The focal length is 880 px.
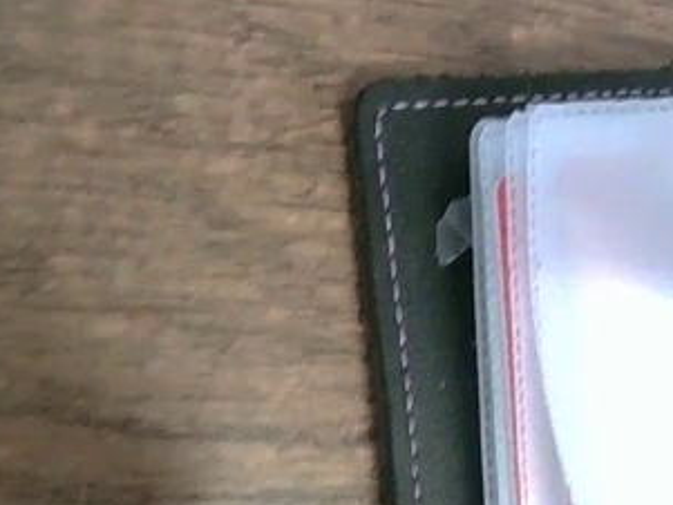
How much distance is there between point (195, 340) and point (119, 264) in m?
0.013

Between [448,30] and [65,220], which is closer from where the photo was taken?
[65,220]

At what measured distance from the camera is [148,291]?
102 mm

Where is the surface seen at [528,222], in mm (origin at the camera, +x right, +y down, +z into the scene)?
(24, -3, 112)

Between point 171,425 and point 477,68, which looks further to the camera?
point 477,68

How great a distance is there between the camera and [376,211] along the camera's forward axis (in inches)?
4.50

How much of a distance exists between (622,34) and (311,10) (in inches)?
2.04

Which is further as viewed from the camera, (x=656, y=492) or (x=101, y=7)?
(x=656, y=492)

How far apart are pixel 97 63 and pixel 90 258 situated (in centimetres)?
2.2

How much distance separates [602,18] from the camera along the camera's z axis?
13.6 cm

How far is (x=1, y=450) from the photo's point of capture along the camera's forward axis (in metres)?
0.093

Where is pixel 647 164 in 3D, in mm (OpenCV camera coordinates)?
(42, -12, 124)

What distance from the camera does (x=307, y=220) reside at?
0.112 metres

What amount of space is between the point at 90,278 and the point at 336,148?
0.036 meters

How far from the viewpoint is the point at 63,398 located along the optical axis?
3.82 inches

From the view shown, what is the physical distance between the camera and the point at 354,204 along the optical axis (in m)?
0.116

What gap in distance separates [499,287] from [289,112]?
3.4 centimetres

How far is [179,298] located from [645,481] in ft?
0.229

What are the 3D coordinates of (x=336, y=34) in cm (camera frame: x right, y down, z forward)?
(0.0, -2.7, 11.5)

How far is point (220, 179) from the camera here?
0.350 ft

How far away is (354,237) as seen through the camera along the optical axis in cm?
11.5
